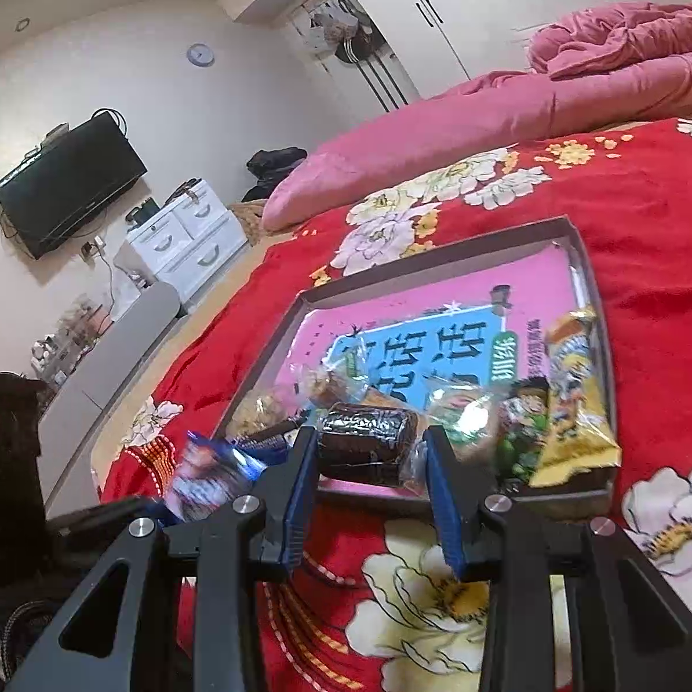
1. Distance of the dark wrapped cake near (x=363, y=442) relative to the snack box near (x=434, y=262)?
approximately 10.0 in
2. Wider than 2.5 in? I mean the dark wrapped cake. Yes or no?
no
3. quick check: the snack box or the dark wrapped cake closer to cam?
the dark wrapped cake
